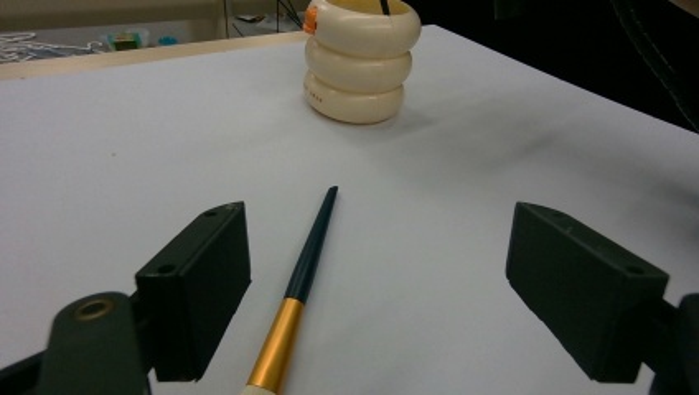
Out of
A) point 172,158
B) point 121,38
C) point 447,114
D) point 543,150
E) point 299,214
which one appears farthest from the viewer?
point 121,38

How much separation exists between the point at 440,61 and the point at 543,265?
0.49 meters

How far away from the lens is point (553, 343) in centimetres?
20.5

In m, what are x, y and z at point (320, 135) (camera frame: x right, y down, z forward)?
(-0.027, -0.057, 0.329)

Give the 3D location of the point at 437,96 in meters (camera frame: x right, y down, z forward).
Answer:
(0.105, -0.122, 0.427)

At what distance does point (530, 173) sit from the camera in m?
0.33

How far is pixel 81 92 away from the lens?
1.062 feet

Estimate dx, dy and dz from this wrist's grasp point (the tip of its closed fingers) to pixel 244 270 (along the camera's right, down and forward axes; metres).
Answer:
(-0.037, 0.012, -0.020)

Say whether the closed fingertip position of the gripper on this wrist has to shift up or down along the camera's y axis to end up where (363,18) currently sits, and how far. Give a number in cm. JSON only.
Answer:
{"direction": "up", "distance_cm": 14.9}

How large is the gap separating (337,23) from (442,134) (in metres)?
0.15

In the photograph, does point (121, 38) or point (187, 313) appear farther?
point (121, 38)

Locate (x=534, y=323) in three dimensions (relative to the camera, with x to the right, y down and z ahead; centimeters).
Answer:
(11.1, 7.5, 21.3)

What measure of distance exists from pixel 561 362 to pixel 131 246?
0.26 m

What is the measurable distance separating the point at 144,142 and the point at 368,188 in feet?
0.60

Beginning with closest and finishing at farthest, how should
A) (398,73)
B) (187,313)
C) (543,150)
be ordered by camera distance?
(187,313) < (398,73) < (543,150)

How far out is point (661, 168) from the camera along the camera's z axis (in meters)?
0.37

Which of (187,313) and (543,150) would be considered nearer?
(187,313)

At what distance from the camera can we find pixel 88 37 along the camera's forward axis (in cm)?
177.2

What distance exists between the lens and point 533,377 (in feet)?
0.62

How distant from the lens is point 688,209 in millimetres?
321

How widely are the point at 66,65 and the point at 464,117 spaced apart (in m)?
0.42

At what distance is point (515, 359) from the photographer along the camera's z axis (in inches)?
7.67

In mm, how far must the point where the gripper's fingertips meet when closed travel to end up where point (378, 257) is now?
125

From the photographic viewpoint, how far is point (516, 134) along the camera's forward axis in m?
0.39

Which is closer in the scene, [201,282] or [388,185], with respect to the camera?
[201,282]

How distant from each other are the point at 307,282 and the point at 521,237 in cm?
13.6

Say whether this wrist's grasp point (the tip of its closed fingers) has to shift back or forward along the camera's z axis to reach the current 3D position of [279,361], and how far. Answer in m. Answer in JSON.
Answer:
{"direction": "forward", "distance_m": 0.056}
